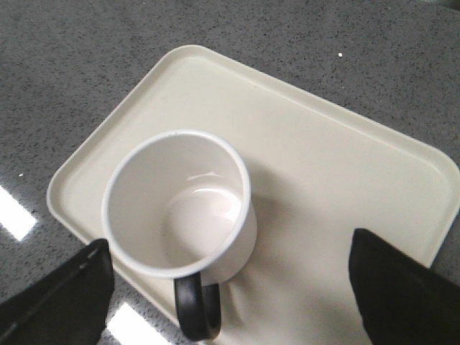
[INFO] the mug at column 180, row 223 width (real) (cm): 8.3
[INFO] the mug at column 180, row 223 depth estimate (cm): 30.5
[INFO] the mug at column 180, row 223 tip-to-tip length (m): 0.117
